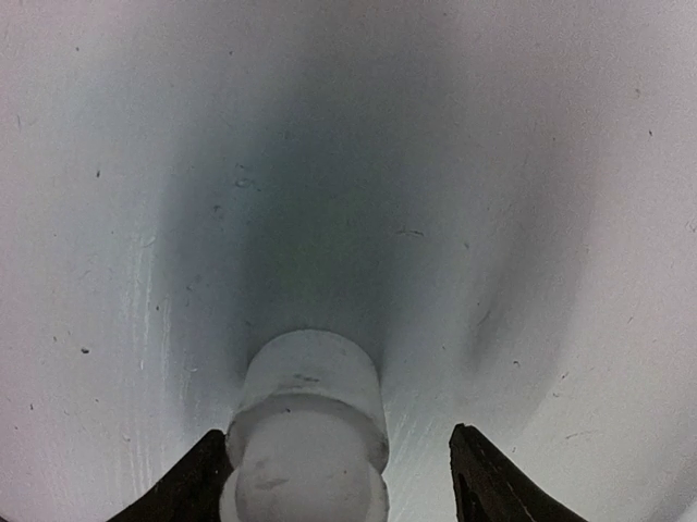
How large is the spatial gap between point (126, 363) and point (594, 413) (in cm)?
16.3

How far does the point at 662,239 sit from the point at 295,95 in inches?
4.80

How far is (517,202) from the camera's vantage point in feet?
0.29

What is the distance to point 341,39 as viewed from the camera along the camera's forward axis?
7.9cm

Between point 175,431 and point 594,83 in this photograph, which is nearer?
point 594,83

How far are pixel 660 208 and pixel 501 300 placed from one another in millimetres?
65

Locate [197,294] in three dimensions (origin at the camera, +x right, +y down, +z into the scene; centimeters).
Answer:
(-3.8, 0.9, 9.5)

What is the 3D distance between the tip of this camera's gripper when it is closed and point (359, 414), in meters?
0.03

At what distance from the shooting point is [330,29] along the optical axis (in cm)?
7.8

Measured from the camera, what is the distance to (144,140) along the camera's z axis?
0.08 meters

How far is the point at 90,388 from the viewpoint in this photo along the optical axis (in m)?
0.10

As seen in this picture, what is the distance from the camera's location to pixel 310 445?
60 millimetres

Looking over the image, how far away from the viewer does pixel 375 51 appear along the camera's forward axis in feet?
0.26

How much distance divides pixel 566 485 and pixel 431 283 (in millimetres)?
120

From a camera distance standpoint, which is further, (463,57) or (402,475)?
(402,475)

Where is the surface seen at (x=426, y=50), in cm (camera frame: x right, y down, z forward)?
(2.1, -5.1, 7.9)

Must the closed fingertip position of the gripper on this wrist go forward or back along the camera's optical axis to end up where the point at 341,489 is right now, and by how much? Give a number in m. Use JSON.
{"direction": "back", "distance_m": 0.038}

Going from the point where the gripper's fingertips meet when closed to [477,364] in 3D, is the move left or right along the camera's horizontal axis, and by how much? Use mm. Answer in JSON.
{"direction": "right", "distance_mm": 38}

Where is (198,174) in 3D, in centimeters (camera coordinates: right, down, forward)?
(-3.5, -2.2, 8.7)

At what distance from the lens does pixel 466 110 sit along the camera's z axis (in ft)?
0.27

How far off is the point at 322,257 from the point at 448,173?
3.7cm

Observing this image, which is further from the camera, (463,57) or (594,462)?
(594,462)

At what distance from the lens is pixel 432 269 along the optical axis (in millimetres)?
94

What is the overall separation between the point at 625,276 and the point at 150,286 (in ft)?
0.47

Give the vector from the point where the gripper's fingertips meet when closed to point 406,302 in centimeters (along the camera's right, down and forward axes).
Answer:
(1.5, -4.0, 0.2)
